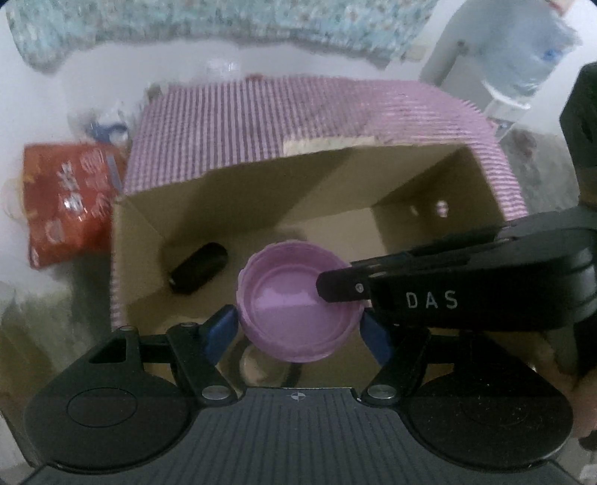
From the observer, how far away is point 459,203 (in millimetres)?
243

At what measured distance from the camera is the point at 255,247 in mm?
275

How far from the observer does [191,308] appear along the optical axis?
0.810ft

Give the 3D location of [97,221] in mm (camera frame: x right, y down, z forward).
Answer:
(-456, -54, 511)

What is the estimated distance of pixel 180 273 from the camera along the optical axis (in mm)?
242

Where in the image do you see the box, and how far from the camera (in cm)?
(336, 194), 25.4 cm

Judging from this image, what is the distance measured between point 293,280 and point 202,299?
135mm

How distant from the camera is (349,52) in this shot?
722mm

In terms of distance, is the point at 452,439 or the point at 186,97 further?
the point at 186,97

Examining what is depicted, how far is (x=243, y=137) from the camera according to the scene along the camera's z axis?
0.315 m

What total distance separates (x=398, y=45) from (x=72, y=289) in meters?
1.281

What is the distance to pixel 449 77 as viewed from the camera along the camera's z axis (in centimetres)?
78.5

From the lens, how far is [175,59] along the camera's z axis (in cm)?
63.4

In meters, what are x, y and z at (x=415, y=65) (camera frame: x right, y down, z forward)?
(0.409, -0.634, 0.779)

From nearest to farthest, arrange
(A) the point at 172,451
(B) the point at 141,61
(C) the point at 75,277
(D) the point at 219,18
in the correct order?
(A) the point at 172,451, (D) the point at 219,18, (B) the point at 141,61, (C) the point at 75,277

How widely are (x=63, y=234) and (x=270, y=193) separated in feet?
1.710

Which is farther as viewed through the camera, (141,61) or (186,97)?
(141,61)

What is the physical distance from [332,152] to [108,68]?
2.784 feet
